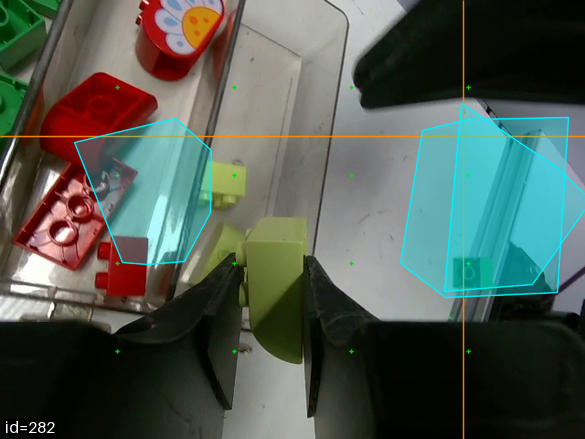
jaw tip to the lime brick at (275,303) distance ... 1.0 inches
